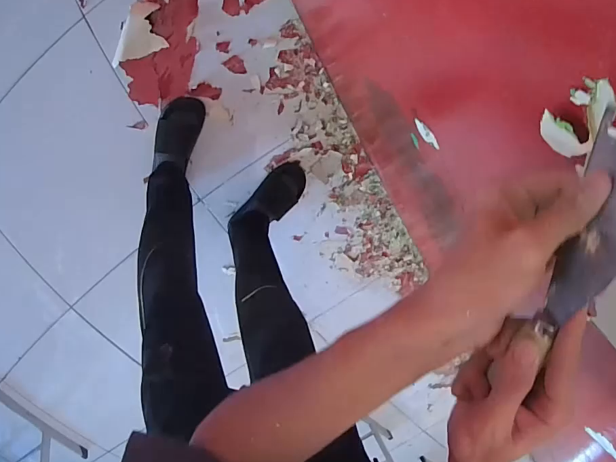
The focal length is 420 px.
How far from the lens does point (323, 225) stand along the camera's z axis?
1.287 m

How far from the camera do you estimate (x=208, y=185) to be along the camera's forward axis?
3.708 feet

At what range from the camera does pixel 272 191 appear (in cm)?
115.8

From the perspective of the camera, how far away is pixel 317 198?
48.76 inches

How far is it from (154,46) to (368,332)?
932 mm

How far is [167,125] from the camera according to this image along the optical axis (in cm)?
100.0

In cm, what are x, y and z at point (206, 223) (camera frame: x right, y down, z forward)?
(-29.8, -2.0, 119.0)

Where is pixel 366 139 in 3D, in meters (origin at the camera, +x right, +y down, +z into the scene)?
(0.154, -0.250, 1.112)

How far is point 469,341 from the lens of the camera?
209 mm

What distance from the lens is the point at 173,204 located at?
0.953m

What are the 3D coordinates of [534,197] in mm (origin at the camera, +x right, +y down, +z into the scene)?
(121, -19, 200)

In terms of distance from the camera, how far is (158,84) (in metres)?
0.947

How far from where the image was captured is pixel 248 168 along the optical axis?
1.144m

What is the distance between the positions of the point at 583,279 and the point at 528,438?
10.3 centimetres
